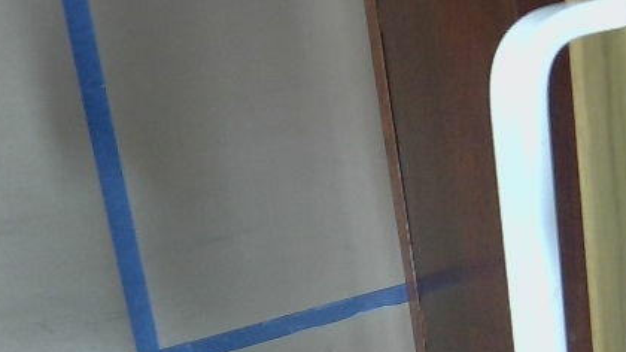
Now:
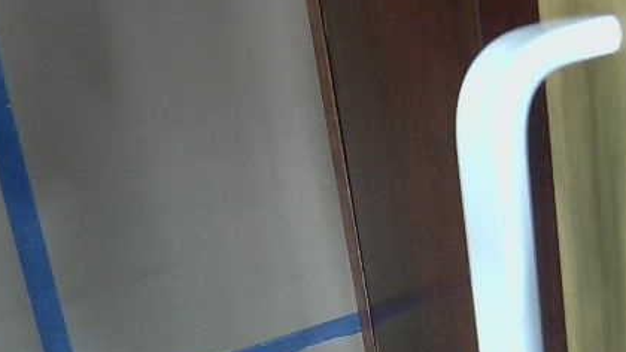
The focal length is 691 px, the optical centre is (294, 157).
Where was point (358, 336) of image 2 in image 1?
[405, 305]
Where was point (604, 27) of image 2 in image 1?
[614, 4]
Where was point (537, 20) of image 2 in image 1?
[561, 1]
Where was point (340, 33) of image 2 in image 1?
[394, 24]
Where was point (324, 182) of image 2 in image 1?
[376, 162]
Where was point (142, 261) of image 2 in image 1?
[213, 227]
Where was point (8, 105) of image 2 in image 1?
[102, 84]
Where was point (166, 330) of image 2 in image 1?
[232, 290]
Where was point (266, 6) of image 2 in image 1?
[327, 1]
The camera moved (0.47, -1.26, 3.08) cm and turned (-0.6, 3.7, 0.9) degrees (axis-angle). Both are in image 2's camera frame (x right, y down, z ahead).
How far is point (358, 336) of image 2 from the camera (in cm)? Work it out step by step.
In image 1: (405, 305)
Lens distortion: small
Corrected for the turn = (405, 305) rotated by (0.6, -3.7, -0.9) degrees = (362, 295)
Shift in y = 295 - 336 = -41 px
Pixels from centre = 295 - 157 = 138 px
Depth = (focal length * move down - pixels from centre * move ahead) / shift = (691 * (-1.26) - 138 * 3.08) / (-41) = (-870.66 - 425.04) / (-41) = -1295.7 / (-41) = 31.6 cm
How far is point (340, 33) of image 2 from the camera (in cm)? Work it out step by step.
In image 1: (394, 24)
Lens distortion: small
Corrected for the turn = (394, 24) rotated by (0.6, -3.7, -0.9) degrees = (347, 16)
Shift in y = 16 - 33 = -17 px
Pixels from centre = 16 - 157 = -141 px
Depth = (focal length * move down - pixels from centre * move ahead) / shift = (691 * (-1.26) - (-141) * 3.08) / (-17) = (-870.66 - (-434.28)) / (-17) = -436.38 / (-17) = 25.7 cm
